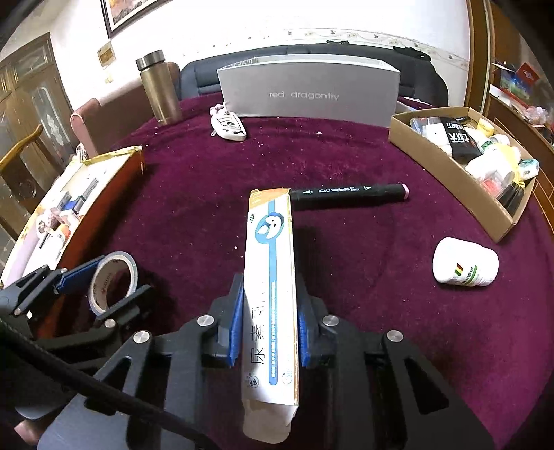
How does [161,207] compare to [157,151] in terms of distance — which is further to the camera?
[157,151]

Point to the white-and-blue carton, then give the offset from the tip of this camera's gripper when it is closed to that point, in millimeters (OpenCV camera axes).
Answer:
(270, 277), offset (1, -13, -29)

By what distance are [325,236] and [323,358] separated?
110 mm

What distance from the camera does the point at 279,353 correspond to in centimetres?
7.7

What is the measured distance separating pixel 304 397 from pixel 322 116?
1.128 feet

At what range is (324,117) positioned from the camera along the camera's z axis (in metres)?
0.293

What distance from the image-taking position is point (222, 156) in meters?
0.267

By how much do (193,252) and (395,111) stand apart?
32.5cm

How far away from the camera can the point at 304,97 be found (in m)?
0.278

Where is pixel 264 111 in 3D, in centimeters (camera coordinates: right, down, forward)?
(-0.3, -19.2, 31.9)

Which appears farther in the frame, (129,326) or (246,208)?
(246,208)

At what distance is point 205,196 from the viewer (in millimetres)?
218

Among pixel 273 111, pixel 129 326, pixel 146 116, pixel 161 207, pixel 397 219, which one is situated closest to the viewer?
pixel 129 326

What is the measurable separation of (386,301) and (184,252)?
16.3cm

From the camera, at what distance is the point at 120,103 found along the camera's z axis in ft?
3.128

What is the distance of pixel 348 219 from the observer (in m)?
0.171

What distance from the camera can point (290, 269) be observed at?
9.7 cm

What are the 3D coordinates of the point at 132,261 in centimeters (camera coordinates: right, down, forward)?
(-10.2, 2.6, 13.8)
